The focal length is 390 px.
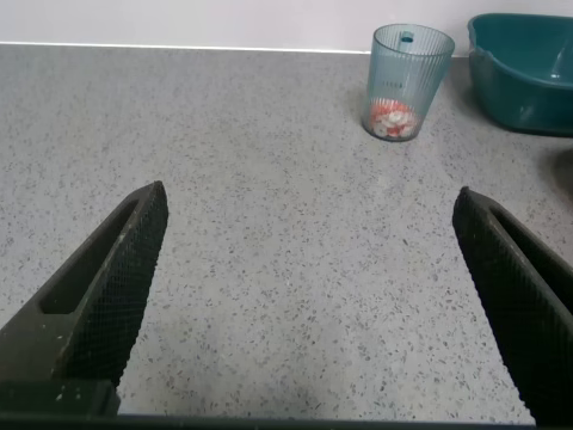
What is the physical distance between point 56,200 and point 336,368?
30.4 centimetres

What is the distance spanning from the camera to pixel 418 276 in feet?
1.074

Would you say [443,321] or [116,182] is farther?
[116,182]

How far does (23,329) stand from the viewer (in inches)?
2.73

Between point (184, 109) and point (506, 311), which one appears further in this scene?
point (184, 109)

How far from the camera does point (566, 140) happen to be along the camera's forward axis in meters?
0.480

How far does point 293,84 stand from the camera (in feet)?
1.815

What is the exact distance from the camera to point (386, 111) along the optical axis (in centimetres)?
43.8

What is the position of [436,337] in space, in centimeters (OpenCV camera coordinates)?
(11.2, 9.1, 29.0)

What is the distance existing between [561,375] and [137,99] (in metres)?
0.532

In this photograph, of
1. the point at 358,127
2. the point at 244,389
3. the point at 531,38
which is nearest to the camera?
the point at 244,389

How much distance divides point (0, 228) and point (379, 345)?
1.127 ft

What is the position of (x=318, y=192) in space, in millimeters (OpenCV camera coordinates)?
(32, -23, 394)

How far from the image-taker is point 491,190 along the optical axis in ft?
1.343

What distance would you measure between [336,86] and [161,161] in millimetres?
277

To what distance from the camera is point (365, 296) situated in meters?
0.311

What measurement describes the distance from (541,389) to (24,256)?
0.367 meters

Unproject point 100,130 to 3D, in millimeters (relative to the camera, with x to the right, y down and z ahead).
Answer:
(-223, -101, 454)

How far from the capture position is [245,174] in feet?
1.342

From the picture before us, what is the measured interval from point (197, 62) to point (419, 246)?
17.23 inches

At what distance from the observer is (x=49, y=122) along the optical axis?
46.1cm

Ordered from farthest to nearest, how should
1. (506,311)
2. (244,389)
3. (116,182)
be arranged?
(116,182), (244,389), (506,311)
